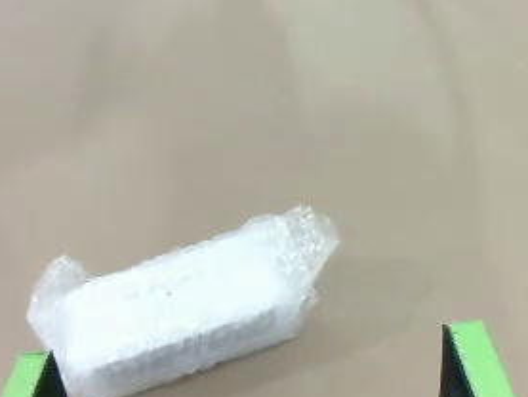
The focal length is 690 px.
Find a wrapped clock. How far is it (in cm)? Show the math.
Position in the image: (182, 306)
Endpoints: (44, 345), (339, 240)
Apparent size = sqrt((339 - 44)**2 + (345 - 240)**2) = 313 px
Physical size ~ 17.8 cm
Distance from the camera = focal length * physical size / apparent size = 690 * 17.8 / 313 = 39.2 cm
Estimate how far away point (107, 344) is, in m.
0.370
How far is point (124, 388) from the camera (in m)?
0.407
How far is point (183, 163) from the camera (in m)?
0.519
